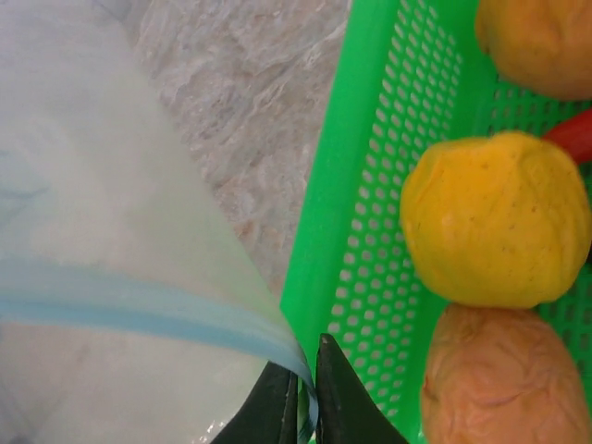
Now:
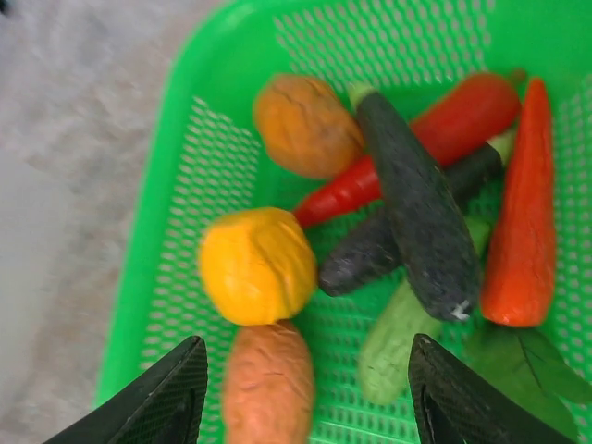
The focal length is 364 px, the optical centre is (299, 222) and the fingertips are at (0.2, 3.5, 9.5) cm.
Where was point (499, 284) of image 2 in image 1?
out of view
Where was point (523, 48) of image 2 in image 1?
out of view
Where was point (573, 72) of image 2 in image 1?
out of view
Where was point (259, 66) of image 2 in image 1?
out of view
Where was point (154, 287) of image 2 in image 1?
[347, 235]
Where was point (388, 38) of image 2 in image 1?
out of view
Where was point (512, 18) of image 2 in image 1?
out of view
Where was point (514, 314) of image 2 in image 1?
out of view
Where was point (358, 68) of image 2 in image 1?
out of view
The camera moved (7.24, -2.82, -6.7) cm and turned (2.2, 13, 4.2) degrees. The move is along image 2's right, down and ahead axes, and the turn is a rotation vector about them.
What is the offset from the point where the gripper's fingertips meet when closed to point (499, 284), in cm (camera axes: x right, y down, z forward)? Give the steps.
Match in image 1: out of view, so can't triangulate
Estimated depth ≈ 19.3 cm
Right of the camera ≈ 10.8 cm
Down from the camera ≈ 3.3 cm
From the fingertips = (right, down, depth) - fingertips = (10.8, 3.3, 19.3) - (0.2, 3.5, 9.5) = (10.6, -0.2, 9.8) cm
Between the fingers? no
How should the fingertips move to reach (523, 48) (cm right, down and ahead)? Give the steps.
Match in image 1: out of view, so can't triangulate
Estimated depth ≈ 21.3 cm
Right of the camera ≈ 13.3 cm
Down from the camera ≈ -10.4 cm
From the fingertips = (right, down, depth) - fingertips = (13.3, -10.4, 21.3) - (0.2, 3.5, 9.5) = (13.1, -13.9, 11.8) cm
Between the fingers? no
